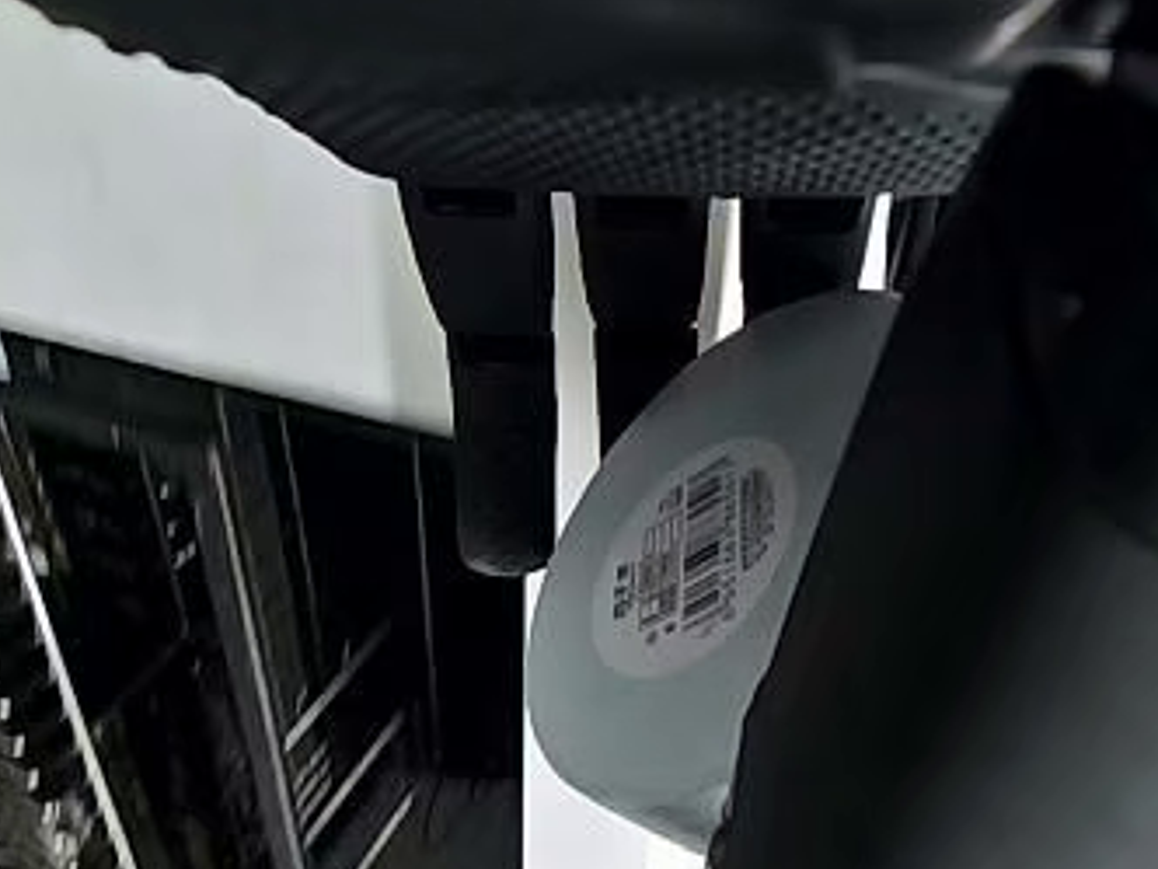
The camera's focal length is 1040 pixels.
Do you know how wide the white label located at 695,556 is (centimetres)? About 2.8 centimetres.
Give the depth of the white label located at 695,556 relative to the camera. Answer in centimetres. The white label located at 695,556 sits about 10.3 centimetres away.
